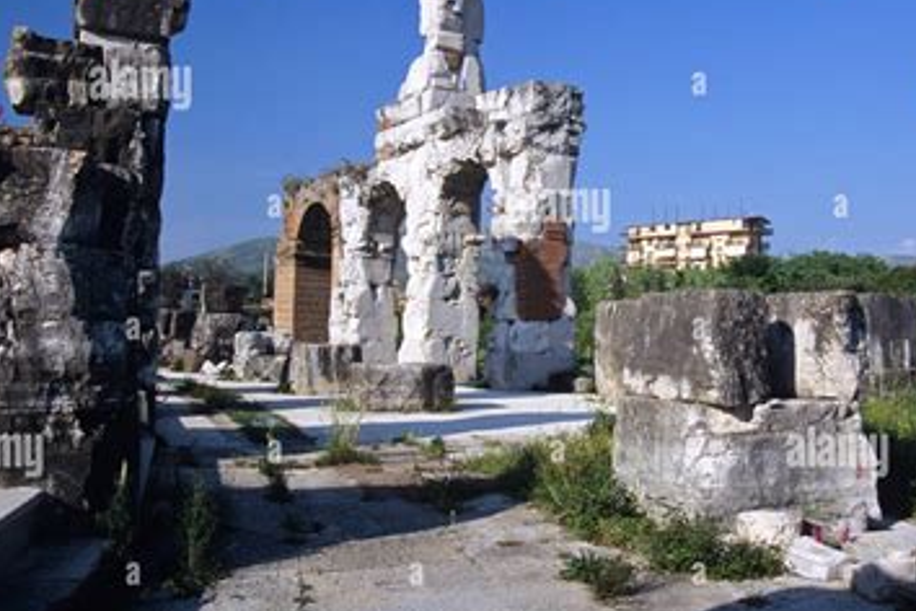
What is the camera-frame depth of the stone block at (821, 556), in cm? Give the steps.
Edge pixels: (785, 549), (847, 573)
Actual size across the view ≈ 31.7 cm
Apparent size = √((847 - 785)² + (573 - 549)²) = 66 px
Focal length ≈ 920 px
Depth = focal length × actual size / apparent size = 920 × 31.7 / 66 = 441.9 cm
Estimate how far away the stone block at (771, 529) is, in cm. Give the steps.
Edge pixels: (732, 528), (802, 528)
Actual size across the view ≈ 36.1 cm
Apparent size = 802 - 732 = 70 px
Depth = focal length × actual size / apparent size = 920 × 36.1 / 70 = 474.5 cm
